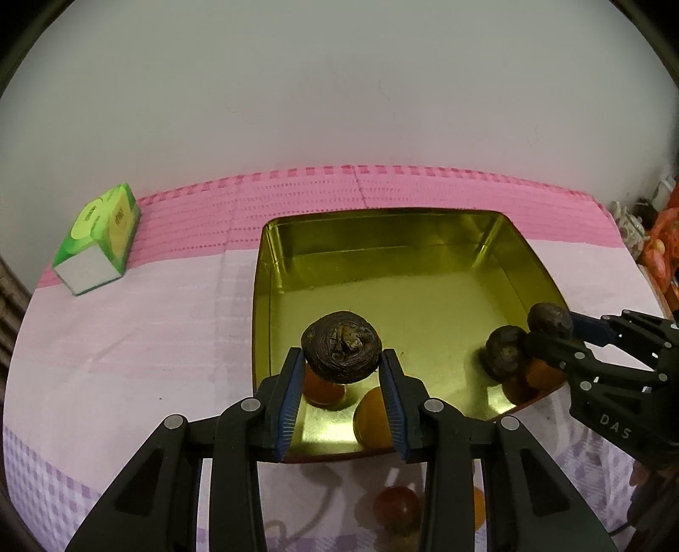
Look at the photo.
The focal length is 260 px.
How far into the scene is the dark wrinkled fruit seen at (x=342, y=351), counting from the camera?
A) 110 millimeters
B) 202 millimeters
Answer: A
Which has the larger distance to the camera, the point at (x=446, y=112) or the point at (x=442, y=294)?
A) the point at (x=442, y=294)
B) the point at (x=446, y=112)
Answer: B
Is the point at (x=316, y=169) at a shallower depth than the gold metal tin seen at (x=382, y=263)?
A) No
B) Yes
Answer: A
Which one is farther, camera-wise: the point at (x=149, y=144) or the point at (x=189, y=462)?
A) the point at (x=189, y=462)
B) the point at (x=149, y=144)
Answer: B
Camera-to-point at (x=391, y=164) range?
A) 776 millimeters
B) 161 millimeters
C) 353 millimeters
Answer: C
Compute the depth of the point at (x=360, y=266) in camera coordinates.
A) 236 millimeters
B) 122 millimeters
Answer: A
Please estimate how far the dark wrinkled fruit seen at (x=342, y=351) lies from the gold metal tin seen at (x=382, y=263).
A) 100 millimeters
B) 206 millimeters
C) 296 millimeters
D) 144 millimeters
Answer: D
